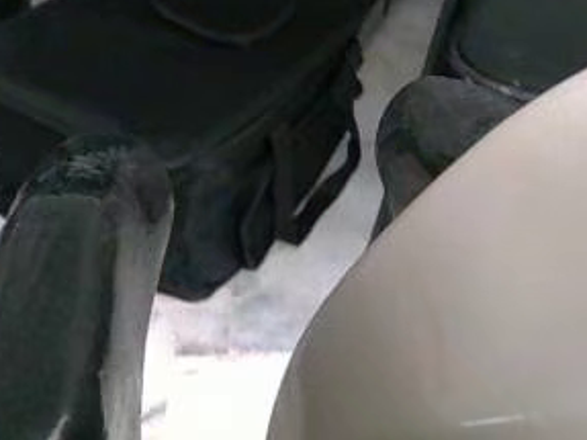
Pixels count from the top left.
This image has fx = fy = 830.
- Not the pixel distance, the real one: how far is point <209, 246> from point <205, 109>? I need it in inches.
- About 6.5 inches.
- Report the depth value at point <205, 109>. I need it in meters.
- Point <205, 109> sits about 0.871 meters away.
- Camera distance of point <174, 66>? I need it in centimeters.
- That's 92.3 centimeters.
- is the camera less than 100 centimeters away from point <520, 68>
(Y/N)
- Y
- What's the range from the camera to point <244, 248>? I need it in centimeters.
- The camera is 98.2 centimeters from point <244, 248>.
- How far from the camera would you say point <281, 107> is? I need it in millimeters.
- Approximately 912 millimeters.
